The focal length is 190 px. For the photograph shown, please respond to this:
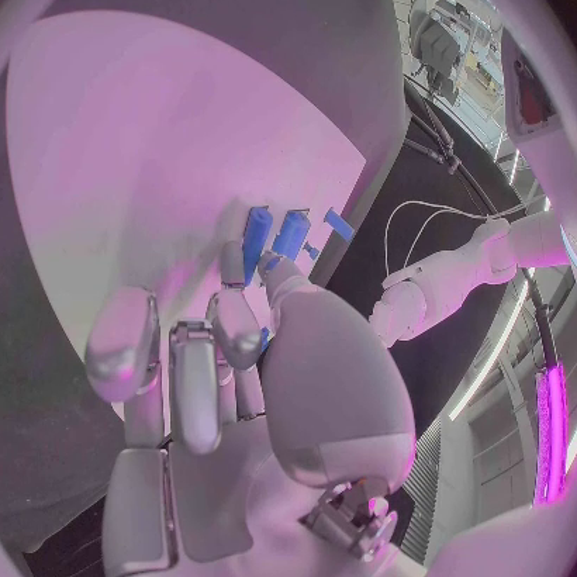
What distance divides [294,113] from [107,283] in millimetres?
139

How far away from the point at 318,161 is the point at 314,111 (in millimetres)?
46

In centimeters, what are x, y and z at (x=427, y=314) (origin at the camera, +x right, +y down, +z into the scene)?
(27.3, 3.5, 32.1)

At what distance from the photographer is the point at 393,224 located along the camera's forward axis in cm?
69.8

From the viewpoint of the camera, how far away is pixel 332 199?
258mm

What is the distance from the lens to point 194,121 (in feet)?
0.215

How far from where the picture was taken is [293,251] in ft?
0.531

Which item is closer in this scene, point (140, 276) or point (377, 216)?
point (140, 276)

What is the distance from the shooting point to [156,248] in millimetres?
83

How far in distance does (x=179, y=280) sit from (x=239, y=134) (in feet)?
0.262

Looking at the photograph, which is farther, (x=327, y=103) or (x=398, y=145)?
(x=398, y=145)

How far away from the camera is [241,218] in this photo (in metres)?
0.128

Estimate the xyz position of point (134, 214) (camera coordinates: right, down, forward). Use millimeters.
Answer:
(-66, -28, 64)

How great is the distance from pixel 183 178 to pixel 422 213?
816mm

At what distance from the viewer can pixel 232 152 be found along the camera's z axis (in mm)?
93

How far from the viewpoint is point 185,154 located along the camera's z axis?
0.232ft

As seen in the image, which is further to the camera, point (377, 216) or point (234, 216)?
point (377, 216)

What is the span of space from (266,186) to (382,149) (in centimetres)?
36.6

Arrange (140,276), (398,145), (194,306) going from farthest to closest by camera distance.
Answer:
(398,145) → (194,306) → (140,276)

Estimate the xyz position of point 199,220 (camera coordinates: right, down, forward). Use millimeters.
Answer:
(-50, -32, 99)

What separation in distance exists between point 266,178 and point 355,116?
144 mm

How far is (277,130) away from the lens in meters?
0.110

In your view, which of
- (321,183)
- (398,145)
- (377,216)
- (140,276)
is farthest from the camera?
(377,216)
